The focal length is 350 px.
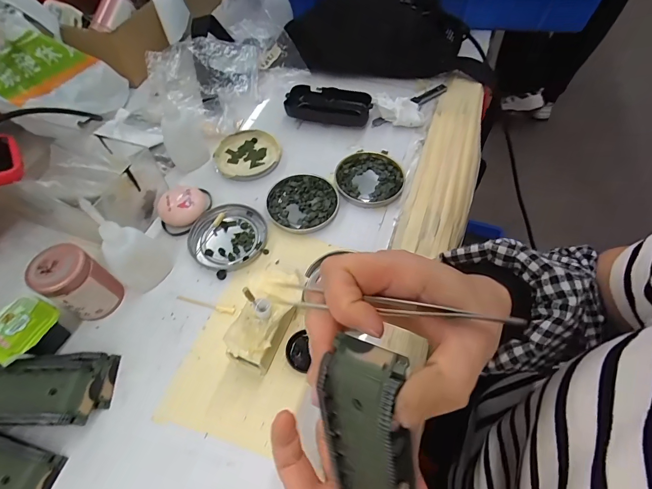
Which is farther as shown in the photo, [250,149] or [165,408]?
[250,149]

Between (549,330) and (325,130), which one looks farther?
(325,130)

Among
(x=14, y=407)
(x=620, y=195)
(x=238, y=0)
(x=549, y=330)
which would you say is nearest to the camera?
(x=549, y=330)

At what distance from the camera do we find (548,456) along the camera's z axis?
20.5 cm

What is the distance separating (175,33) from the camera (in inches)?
21.21

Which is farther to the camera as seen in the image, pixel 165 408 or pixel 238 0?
pixel 238 0

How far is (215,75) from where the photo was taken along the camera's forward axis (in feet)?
1.587

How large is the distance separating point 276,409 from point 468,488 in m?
0.202

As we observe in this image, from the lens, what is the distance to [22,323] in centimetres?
27.9

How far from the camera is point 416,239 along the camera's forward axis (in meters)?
0.357

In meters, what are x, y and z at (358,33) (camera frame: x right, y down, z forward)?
(0.048, -0.315, 0.516)

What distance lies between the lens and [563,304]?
21.0 cm

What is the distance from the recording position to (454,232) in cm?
36.6

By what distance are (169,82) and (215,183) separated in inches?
8.60

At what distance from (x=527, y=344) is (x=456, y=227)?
17.1cm

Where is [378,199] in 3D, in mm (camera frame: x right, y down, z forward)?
(58, -50, 385)

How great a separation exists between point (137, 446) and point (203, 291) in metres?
0.131

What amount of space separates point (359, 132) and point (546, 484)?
0.379 m

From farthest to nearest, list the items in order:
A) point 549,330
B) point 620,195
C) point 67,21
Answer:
point 620,195, point 67,21, point 549,330

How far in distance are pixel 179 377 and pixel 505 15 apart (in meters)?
0.683

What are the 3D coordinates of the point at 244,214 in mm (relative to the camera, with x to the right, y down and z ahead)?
(-89, -33, 377)

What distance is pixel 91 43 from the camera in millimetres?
458

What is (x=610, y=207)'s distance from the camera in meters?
1.394
